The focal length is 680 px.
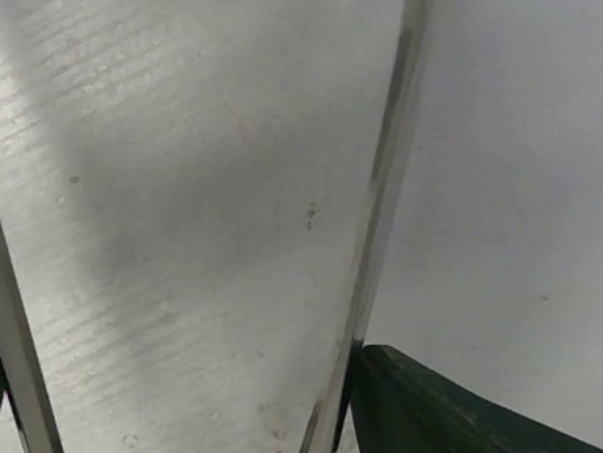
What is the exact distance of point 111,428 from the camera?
19.2 centimetres

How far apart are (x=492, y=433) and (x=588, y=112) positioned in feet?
0.385

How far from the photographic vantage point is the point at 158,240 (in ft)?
0.591

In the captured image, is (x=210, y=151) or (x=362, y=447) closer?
(x=362, y=447)

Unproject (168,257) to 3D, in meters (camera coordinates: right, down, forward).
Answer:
(-0.036, 0.008, 0.182)

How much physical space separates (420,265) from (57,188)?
10.0cm

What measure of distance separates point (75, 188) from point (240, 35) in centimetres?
5.8

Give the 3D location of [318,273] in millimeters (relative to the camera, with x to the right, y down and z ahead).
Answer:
(4, 13, 188)

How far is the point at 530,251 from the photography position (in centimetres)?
19.4

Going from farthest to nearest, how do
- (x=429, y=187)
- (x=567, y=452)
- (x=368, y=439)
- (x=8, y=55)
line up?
1. (x=429, y=187)
2. (x=8, y=55)
3. (x=368, y=439)
4. (x=567, y=452)

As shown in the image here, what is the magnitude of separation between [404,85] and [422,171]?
2.3 centimetres

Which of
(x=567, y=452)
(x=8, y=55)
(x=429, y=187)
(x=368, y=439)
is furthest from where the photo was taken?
(x=429, y=187)

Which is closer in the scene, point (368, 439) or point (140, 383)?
point (368, 439)

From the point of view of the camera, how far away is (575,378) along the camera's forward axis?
0.206m

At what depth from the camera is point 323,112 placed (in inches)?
7.00

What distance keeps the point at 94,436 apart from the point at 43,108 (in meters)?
0.096

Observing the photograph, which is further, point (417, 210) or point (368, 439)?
point (417, 210)

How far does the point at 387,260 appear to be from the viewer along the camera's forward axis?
19.0 cm

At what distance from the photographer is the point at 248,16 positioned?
17.0 cm

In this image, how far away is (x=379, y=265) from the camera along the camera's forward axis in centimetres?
19.0

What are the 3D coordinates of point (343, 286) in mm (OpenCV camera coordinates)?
(11, 16, 190)

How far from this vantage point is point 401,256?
0.623ft

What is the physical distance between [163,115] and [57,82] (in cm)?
2.8
